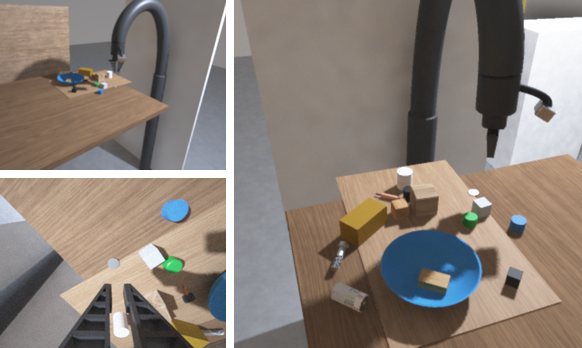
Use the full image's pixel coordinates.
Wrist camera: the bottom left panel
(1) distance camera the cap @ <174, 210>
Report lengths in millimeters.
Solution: 156
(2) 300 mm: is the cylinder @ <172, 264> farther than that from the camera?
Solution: nope
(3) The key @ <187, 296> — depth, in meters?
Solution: 0.251
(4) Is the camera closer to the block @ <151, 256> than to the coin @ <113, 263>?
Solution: yep
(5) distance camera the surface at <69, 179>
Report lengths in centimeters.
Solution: 14.8
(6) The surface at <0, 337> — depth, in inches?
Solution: 12.6
